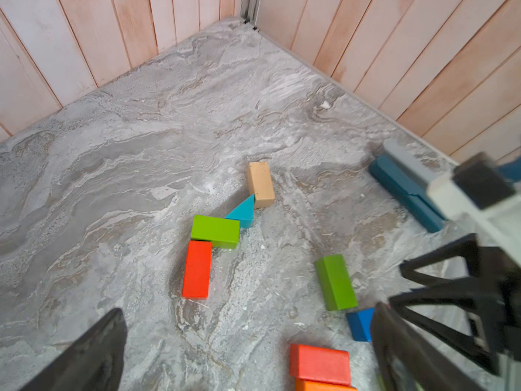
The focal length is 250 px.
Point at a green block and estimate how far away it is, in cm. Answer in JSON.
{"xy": [339, 294], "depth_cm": 31.0}
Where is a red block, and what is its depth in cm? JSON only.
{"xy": [196, 279], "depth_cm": 28.6}
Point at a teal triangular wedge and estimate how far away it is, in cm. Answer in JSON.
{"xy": [243, 213], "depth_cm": 33.5}
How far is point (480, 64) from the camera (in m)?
0.450
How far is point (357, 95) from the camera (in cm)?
61.3
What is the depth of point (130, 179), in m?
0.358
